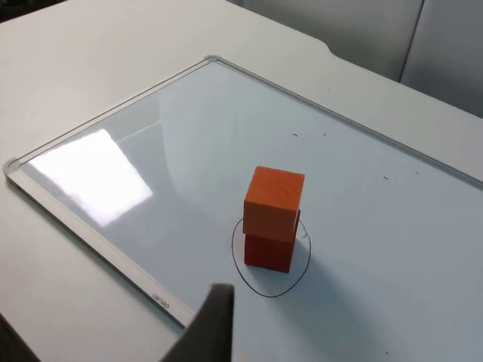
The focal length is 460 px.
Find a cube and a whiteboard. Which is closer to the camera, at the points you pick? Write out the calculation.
Cube: at (272, 199), depth ≈ 41.9 cm
Whiteboard: at (148, 181), depth ≈ 57.6 cm
Comparison: 41.9 < 57.6
Closer: cube
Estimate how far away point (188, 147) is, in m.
0.63
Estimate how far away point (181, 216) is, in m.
0.54
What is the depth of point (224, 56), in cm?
81.0
